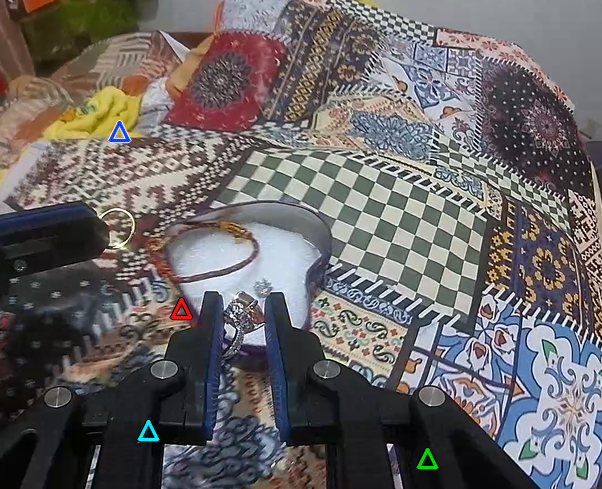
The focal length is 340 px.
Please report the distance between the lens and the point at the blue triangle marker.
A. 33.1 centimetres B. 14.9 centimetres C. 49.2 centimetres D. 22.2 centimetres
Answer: C
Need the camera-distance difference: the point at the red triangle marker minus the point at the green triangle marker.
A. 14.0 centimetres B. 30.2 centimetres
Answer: A
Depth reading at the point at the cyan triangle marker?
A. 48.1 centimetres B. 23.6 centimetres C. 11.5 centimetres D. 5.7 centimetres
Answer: D
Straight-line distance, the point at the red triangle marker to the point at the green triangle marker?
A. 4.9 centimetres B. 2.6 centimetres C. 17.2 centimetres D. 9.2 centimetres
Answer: C
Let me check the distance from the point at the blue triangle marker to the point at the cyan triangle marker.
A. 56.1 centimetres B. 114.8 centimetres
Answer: A
